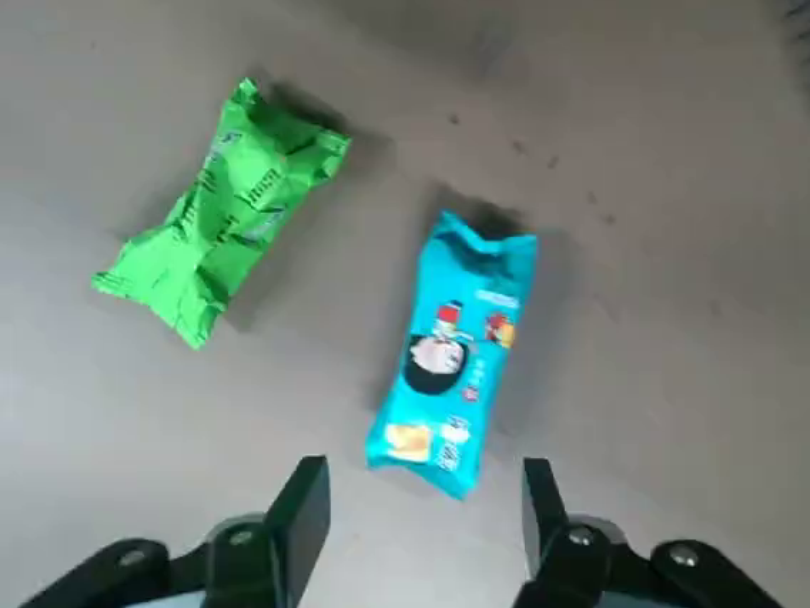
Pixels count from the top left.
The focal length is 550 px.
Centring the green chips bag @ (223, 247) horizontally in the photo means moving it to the right.
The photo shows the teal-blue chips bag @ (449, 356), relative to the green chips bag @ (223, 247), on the right.
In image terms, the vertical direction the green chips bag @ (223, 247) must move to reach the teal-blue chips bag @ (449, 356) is down.
